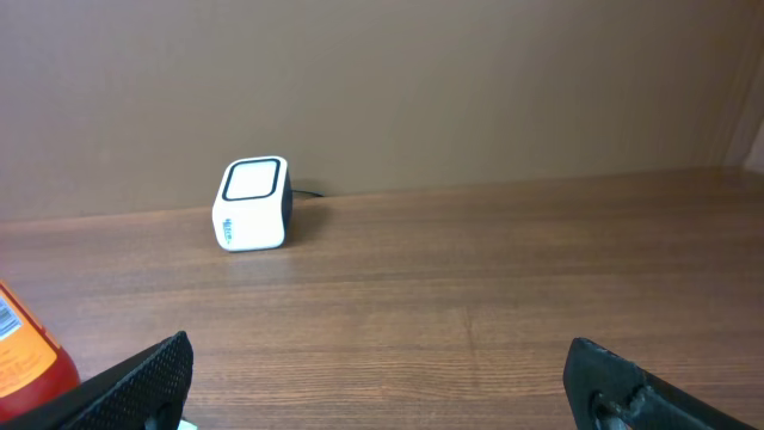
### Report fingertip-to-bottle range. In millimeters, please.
~307 millimetres

